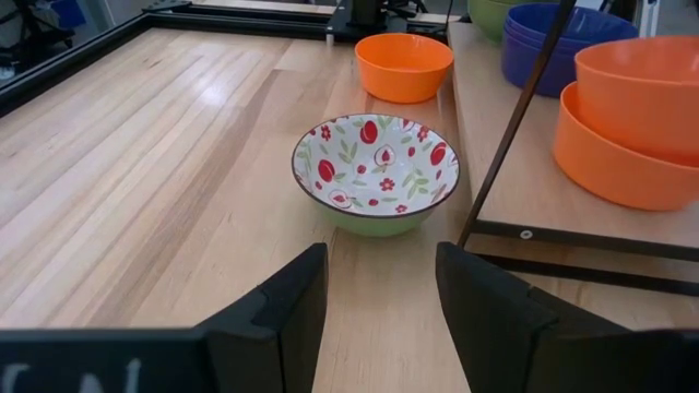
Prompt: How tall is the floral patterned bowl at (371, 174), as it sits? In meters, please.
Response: 0.052 m

